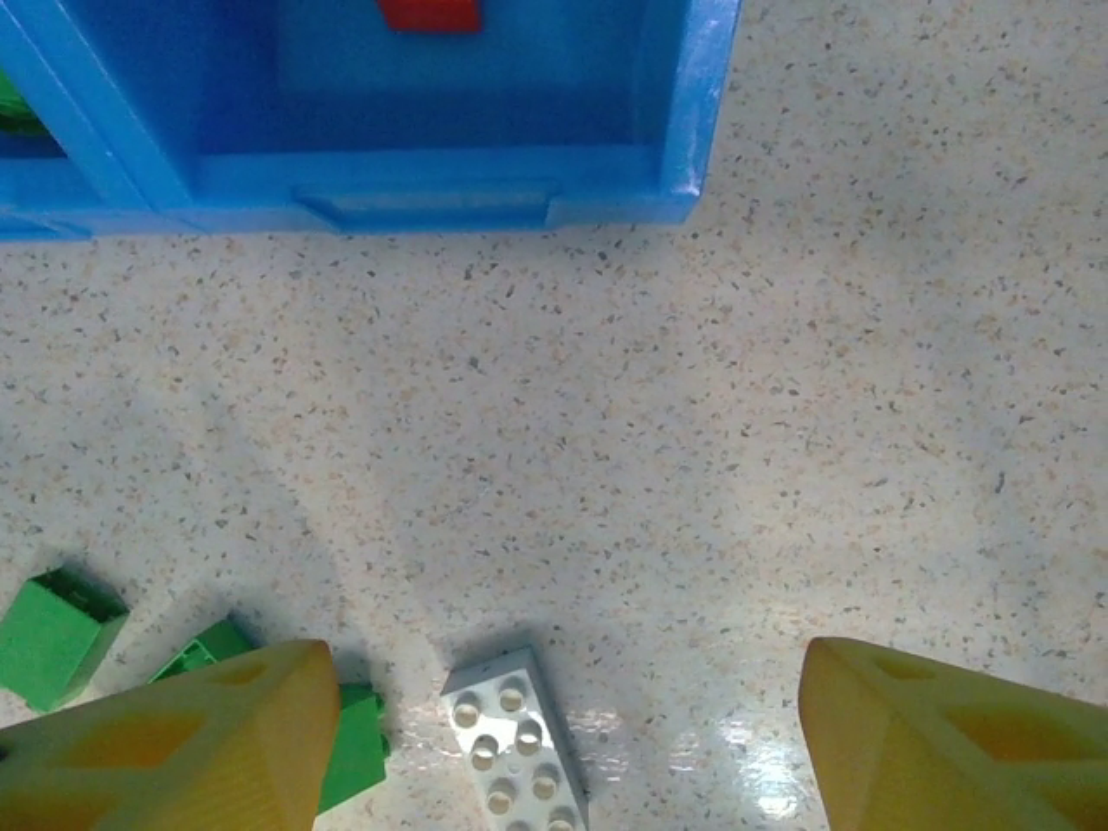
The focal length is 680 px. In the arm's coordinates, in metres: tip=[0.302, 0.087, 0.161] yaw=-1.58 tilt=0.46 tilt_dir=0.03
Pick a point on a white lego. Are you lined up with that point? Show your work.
White lego: pixel (502, 710)
Going straight down, the gripper lands at: (572, 517)
Gap right in the image ≈ -0.023 m
Gap up in the image ≈ -0.062 m
Image right, in the arm's axes = (cos(yaw), sin(yaw)) = (cos(-1.58), sin(-1.58)) = (-0.009, -1.000)
Image up, in the arm's axes = (-sin(yaw), cos(yaw)) = (1.000, -0.009)
Move = gap right * image right + gap up * image up = -0.023 * (-0.009, -1.000) + (-0.062) * (1.000, -0.009) = (-0.062, 0.024) m
New position = tip + move = (0.302, 0.087) + (-0.062, 0.024) = (0.240, 0.111) m
Distance to move = sqrt((-0.062)^2 + 0.024^2) = 0.066 m
Lined up (within 0.02 m)? 0.066 >= 0.02, so no
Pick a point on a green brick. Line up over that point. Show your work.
Green brick: pixel (220, 641)
Going straight down, the gripper lands at: (572, 517)
Gap right in the image ≈ -0.124 m
Gap up in the image ≈ -0.041 m
Image right, in the arm's axes = (cos(yaw), sin(yaw)) = (cos(-1.58), sin(-1.58)) = (-0.009, -1.000)
Image up, in the arm's axes = (-sin(yaw), cos(yaw)) = (1.000, -0.009)
Move = gap right * image right + gap up * image up = -0.124 * (-0.009, -1.000) + (-0.041) * (1.000, -0.009) = (-0.040, 0.124) m
New position = tip + move = (0.302, 0.087) + (-0.040, 0.124) = (0.262, 0.211) m
Distance to move = sqrt((-0.040)^2 + 0.124^2) = 0.130 m
Lined up before the move (within 0.02 m)? 0.130 >= 0.02, so no
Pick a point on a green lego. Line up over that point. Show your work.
Green lego: pixel (359, 752)
Going straight down, the gripper lands at: (572, 517)
Gap right in the image ≈ -0.073 m
Gap up in the image ≈ -0.078 m
Image right, in the arm's axes = (cos(yaw), sin(yaw)) = (cos(-1.58), sin(-1.58)) = (-0.009, -1.000)
Image up, in the arm's axes = (-sin(yaw), cos(yaw)) = (1.000, -0.009)
Move = gap right * image right + gap up * image up = -0.073 * (-0.009, -1.000) + (-0.078) * (1.000, -0.009) = (-0.077, 0.074) m
New position = tip + move = (0.302, 0.087) + (-0.077, 0.074) = (0.225, 0.161) m
Distance to move = sqrt((-0.077)^2 + 0.074^2) = 0.107 m
Lined up before the move (within 0.02 m)? 0.107 >= 0.02, so no
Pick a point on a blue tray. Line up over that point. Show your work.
Blue tray: pixel (198, 113)
Going straight down, the gripper lands at: (572, 517)
Gap right in the image ≈ -0.102 m
Gap up in the image ≈ 0.121 m
Image right, in the arm's axes = (cos(yaw), sin(yaw)) = (cos(-1.58), sin(-1.58)) = (-0.009, -1.000)
Image up, in the arm's axes = (-sin(yaw), cos(yaw)) = (1.000, -0.009)
Move = gap right * image right + gap up * image up = -0.102 * (-0.009, -1.000) + 0.121 * (1.000, -0.009) = (0.122, 0.101) m
New position = tip + move = (0.302, 0.087) + (0.122, 0.101) = (0.424, 0.188) m
Distance to move = sqrt(0.122^2 + 0.101^2) = 0.158 m
Lined up before the move (within 0.02 m)? 0.158 >= 0.02, so no
